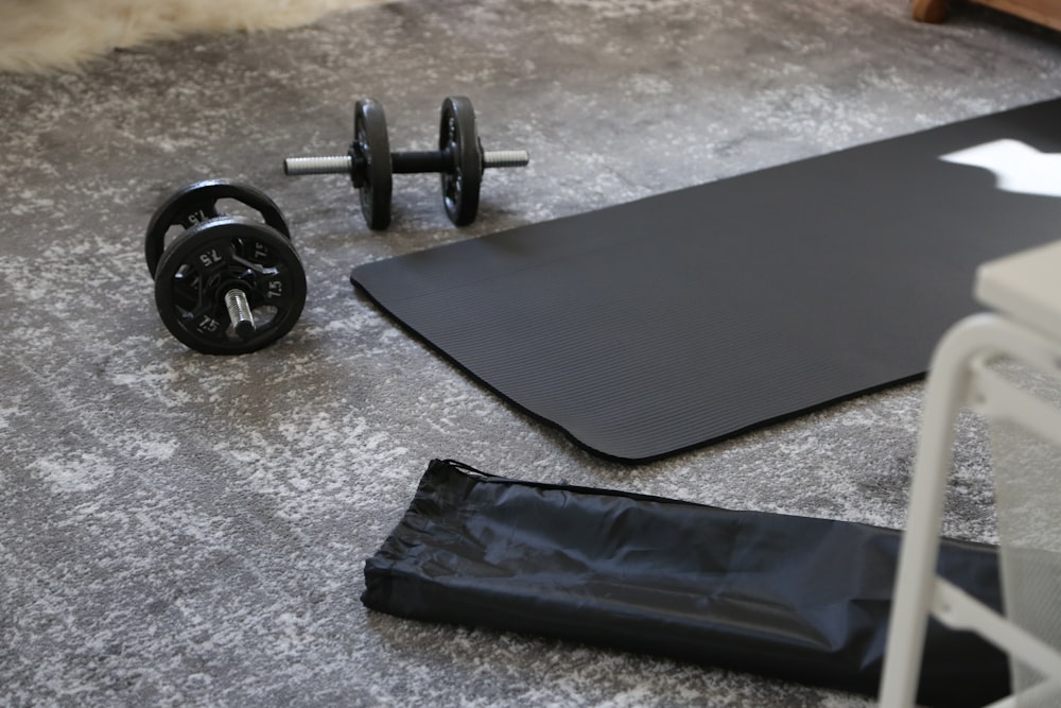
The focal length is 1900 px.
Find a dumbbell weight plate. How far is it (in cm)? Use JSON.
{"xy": [224, 272], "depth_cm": 261.6}
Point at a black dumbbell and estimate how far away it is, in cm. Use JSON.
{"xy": [387, 163], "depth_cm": 291.4}
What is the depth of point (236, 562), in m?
2.335
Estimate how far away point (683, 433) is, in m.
2.525
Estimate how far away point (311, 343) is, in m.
2.731
